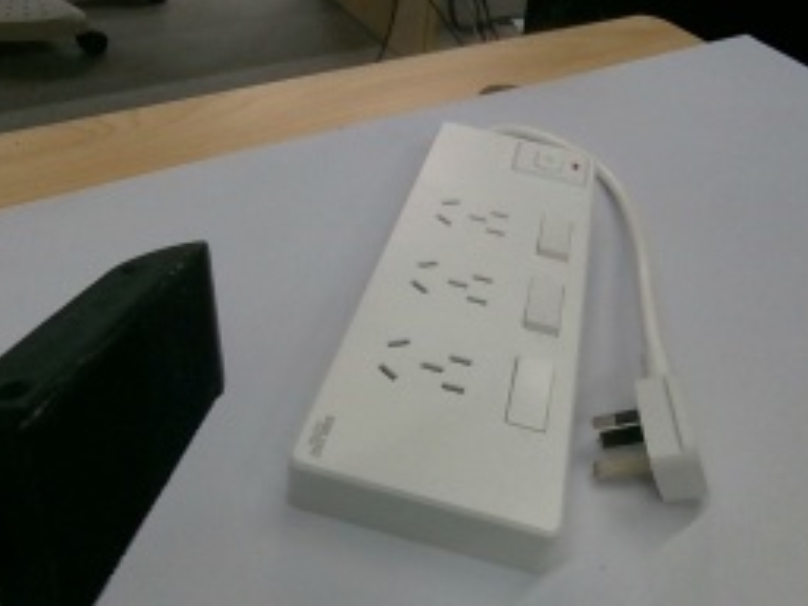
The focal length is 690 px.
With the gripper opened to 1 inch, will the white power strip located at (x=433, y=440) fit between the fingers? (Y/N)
N.
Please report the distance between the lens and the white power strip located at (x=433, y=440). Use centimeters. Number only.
22.0
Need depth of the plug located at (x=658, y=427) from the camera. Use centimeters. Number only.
22.7
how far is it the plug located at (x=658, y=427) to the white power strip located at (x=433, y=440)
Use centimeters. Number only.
7.4
